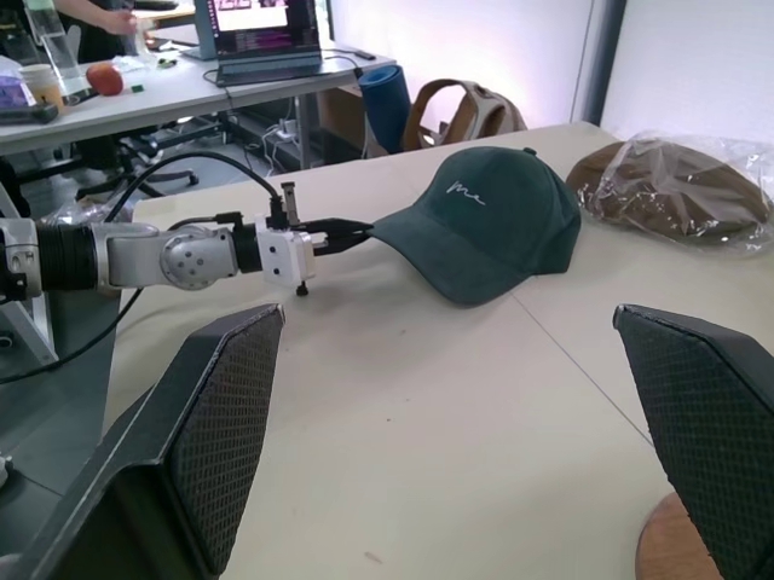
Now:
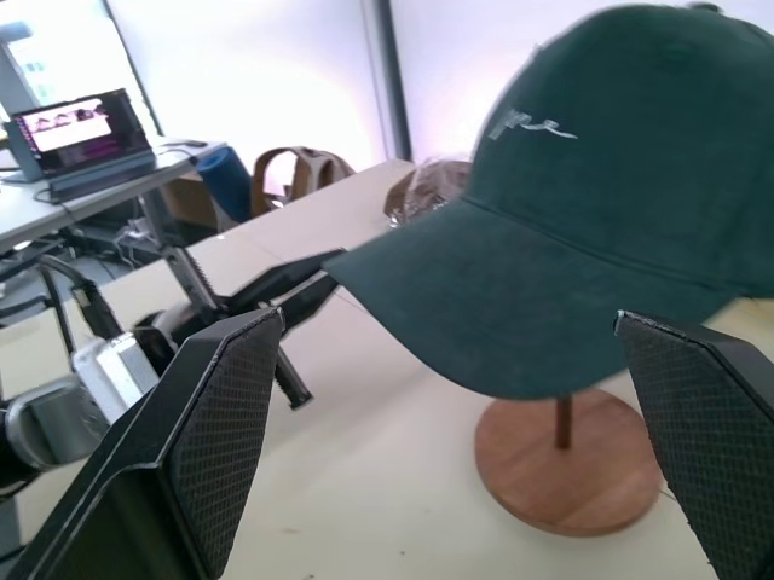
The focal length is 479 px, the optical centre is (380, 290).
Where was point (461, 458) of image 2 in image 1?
[607, 547]
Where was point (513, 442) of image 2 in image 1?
[692, 561]
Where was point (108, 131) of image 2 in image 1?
[284, 22]
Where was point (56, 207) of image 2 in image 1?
[220, 89]
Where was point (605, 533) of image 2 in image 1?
out of view
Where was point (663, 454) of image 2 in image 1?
on the gripper
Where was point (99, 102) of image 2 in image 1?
out of view
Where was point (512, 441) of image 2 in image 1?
[691, 558]
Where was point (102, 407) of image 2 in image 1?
hidden
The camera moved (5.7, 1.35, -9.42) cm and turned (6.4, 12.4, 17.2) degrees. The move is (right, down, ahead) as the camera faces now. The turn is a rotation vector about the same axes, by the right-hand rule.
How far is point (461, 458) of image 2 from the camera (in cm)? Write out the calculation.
Same point in image 1: (607, 547)
Lens distortion: small
With the camera's turn undone = (607, 547) rotated by (-6.4, -12.4, -17.2) degrees = (570, 529)
Disparity in x = 570 − 461 = 109 px
Pixels from centre = 570 − 380 = 190 px
Depth = (focal length × move right − pixels from centre × move ahead) / disparity = (479 × 5.7 − 190 × (-9.42)) / 109 = (2730.3 − (-1789.8)) / 109 = 4520.1 / 109 = 41.5 cm
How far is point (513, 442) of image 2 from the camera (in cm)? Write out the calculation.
Same point in image 1: (692, 561)
Lens distortion: small
With the camera's turn undone = (692, 561) rotated by (-6.4, -12.4, -17.2) degrees = (641, 511)
Disparity in x = 641 − 513 = 128 px
Pixels from centre = 641 − 380 = 261 px
Depth = (focal length × move right − pixels from centre × move ahead) / disparity = (479 × 5.7 − 261 × (-9.42)) / 128 = (2730.3 − (-2458.62)) / 128 = 5188.92 / 128 = 40.5 cm
